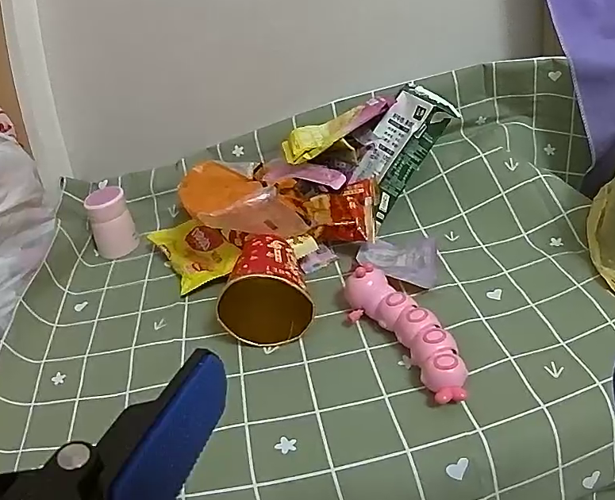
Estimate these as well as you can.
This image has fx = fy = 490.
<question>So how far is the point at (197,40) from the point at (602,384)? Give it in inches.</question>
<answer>20.7 inches.</answer>
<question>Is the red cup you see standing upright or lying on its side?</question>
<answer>It is lying on its side.</answer>
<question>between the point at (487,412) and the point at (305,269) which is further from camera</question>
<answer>The point at (305,269).</answer>
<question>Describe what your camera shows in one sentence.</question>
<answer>A gripper jaw with a blue pad reaches over a green cloth with a white grid, where a pile of colourful wrappers and packets lies with a red cup, a pink segmented toy and a small pink container.</answer>
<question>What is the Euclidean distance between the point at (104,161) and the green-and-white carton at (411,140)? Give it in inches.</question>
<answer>14.9 inches.</answer>
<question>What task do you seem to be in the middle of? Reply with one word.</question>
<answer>Tidying</answer>
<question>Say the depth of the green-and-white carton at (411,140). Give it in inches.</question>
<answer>18.8 inches.</answer>
